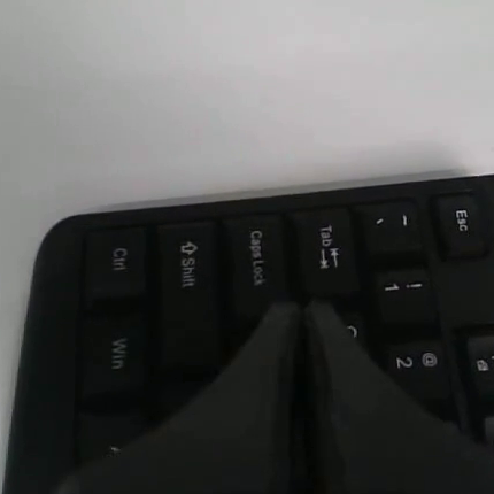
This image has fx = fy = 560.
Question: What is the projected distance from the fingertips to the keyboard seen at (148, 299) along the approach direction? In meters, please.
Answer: Roughly 0.032 meters ahead of the tips.

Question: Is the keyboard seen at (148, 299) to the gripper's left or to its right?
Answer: Looks like left.

